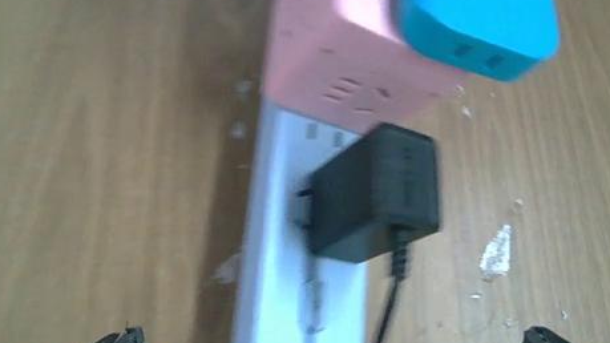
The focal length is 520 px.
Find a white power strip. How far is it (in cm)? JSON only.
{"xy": [298, 325], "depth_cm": 18.3}
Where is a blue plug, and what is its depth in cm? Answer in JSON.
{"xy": [476, 1], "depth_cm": 16.8}
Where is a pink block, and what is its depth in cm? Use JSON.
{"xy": [340, 65], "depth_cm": 18.2}
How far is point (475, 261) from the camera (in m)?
0.243
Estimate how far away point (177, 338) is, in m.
0.206
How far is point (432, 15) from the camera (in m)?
0.158
